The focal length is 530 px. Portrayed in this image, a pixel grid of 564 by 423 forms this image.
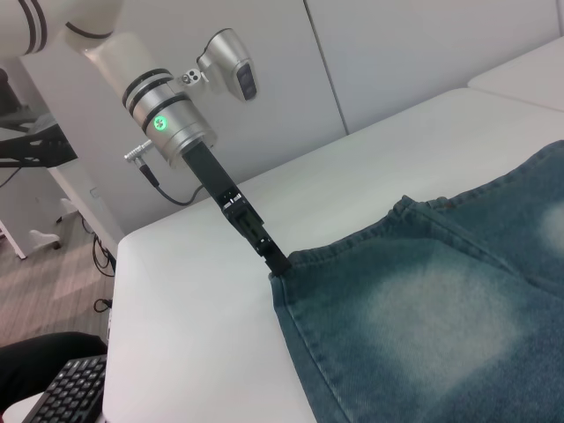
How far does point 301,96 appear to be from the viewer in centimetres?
81.2

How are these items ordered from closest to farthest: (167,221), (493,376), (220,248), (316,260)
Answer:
(493,376)
(316,260)
(220,248)
(167,221)

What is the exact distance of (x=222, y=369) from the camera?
1.504ft

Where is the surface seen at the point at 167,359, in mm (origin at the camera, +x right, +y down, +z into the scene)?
(-112, 137, 501)

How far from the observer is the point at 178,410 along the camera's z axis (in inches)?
17.15

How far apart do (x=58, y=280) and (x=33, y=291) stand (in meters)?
0.147

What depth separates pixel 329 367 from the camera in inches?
16.33

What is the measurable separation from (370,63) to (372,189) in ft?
0.865

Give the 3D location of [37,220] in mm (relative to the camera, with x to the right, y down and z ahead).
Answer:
(-1714, 55, 3688)

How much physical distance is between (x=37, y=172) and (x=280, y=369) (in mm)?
3755

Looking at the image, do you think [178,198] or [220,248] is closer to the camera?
[220,248]

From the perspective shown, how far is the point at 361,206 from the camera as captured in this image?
2.035 feet

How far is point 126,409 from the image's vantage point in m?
0.462

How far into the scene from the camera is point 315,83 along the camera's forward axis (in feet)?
2.649

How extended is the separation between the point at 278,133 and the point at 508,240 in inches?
17.42

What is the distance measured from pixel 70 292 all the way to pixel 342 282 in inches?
100.07

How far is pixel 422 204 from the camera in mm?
534

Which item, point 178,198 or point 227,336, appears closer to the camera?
point 227,336

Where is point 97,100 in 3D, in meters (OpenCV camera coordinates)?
(-0.263, -0.156, 0.742)

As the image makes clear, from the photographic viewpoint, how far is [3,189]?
3.445 meters

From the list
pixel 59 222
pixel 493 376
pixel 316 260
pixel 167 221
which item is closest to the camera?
pixel 493 376

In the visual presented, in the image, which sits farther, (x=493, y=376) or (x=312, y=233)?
(x=312, y=233)

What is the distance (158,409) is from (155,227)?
0.395 meters
